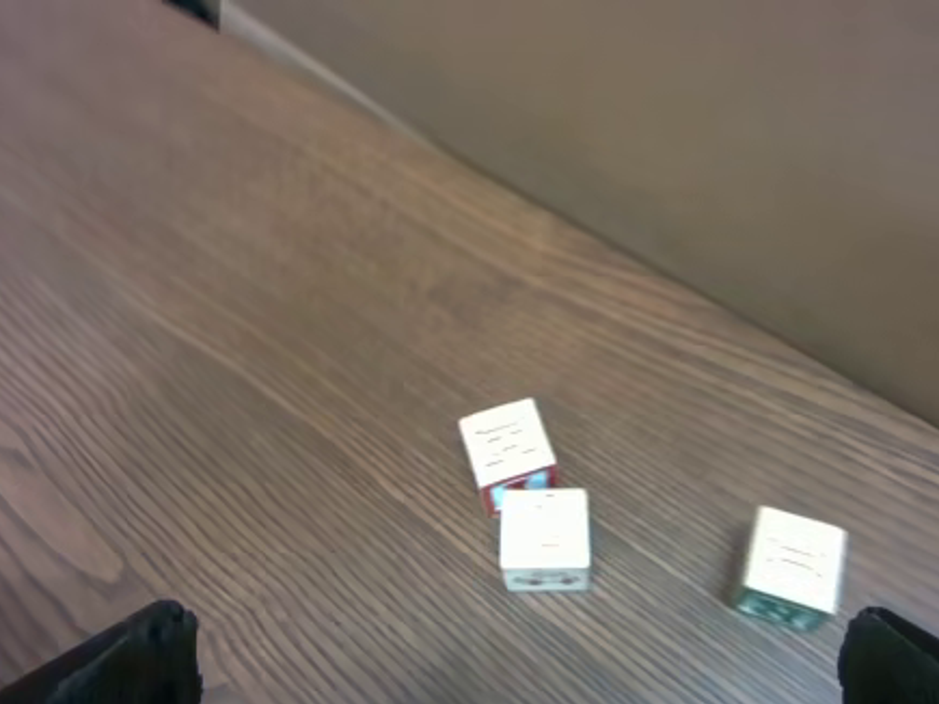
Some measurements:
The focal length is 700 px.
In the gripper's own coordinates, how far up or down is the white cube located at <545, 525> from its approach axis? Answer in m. 0.076m down.
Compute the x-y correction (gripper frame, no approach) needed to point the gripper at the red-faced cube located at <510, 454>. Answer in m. 0.010m left and 0.061m down.
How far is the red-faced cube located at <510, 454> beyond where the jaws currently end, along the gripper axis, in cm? 15.6cm.
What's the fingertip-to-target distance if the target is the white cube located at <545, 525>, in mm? 152mm.
